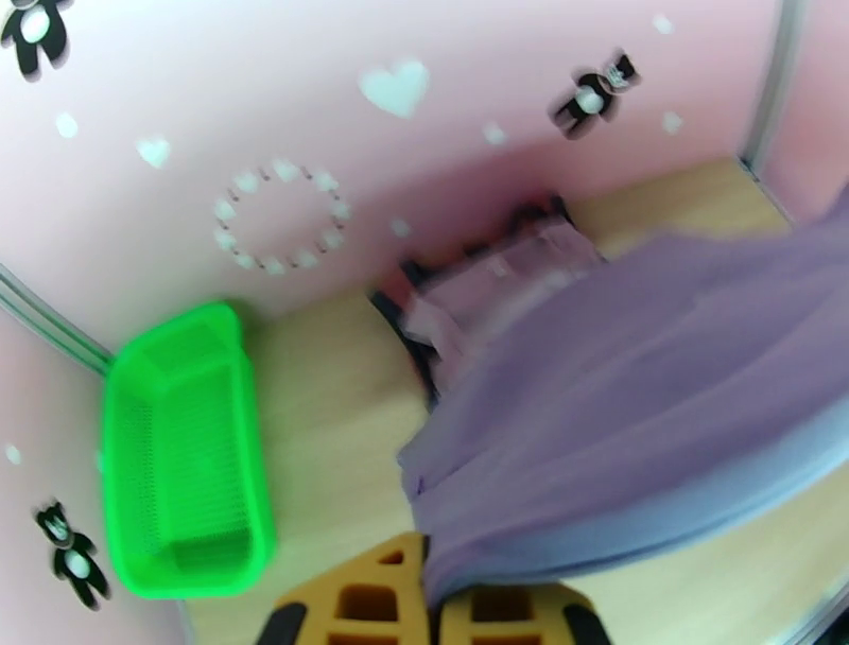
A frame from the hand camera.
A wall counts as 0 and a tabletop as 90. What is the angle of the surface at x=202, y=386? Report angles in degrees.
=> 88°
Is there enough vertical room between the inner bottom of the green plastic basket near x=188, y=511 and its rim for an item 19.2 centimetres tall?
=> No
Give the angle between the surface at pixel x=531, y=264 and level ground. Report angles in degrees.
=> 4°
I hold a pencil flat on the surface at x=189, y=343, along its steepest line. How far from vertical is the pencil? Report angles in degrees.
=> 10°
